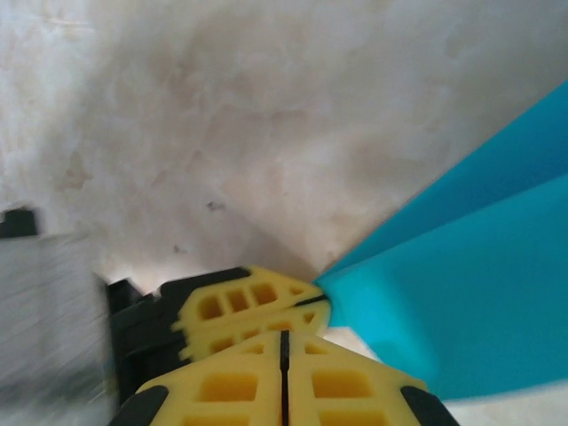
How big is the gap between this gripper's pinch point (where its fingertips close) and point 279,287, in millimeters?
59

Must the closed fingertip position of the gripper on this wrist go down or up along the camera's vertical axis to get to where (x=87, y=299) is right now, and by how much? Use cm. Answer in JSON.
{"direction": "up", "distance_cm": 1.8}

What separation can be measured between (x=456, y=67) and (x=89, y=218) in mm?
297

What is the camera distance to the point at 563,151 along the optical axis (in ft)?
0.294

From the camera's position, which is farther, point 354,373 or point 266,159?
point 266,159

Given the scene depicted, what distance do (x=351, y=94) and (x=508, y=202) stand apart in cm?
6.3

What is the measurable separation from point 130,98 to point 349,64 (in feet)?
0.476

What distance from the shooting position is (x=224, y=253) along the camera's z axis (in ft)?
0.653

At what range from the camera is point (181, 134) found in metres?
0.190

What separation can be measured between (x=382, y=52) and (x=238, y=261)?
0.126m

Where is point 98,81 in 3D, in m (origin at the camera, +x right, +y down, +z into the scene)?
(-0.121, -0.088, 0.224)

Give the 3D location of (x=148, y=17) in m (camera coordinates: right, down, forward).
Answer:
(-0.070, -0.103, 0.178)

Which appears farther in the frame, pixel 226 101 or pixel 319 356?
pixel 226 101

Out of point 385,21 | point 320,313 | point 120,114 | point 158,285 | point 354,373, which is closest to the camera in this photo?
point 354,373

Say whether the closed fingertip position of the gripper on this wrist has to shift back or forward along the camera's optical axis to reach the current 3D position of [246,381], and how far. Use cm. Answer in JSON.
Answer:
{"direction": "back", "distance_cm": 2.3}

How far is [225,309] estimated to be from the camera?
13.9 centimetres

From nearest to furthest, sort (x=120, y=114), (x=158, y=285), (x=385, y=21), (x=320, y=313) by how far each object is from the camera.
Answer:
(x=385, y=21) → (x=320, y=313) → (x=120, y=114) → (x=158, y=285)

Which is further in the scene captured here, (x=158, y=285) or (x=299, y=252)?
(x=158, y=285)

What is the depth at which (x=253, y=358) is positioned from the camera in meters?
0.074

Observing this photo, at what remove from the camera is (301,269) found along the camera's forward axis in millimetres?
167

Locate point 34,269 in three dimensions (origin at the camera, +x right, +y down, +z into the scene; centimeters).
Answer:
(-5.3, 1.1, 7.3)

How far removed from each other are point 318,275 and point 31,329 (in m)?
0.116

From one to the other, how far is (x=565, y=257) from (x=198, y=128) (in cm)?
15.9

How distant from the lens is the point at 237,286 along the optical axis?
14.7cm

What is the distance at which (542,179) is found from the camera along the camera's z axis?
9.3 cm

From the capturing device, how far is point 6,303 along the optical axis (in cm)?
6.7

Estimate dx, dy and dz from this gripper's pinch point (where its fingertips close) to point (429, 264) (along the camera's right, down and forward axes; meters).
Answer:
(0.046, -0.020, 0.019)
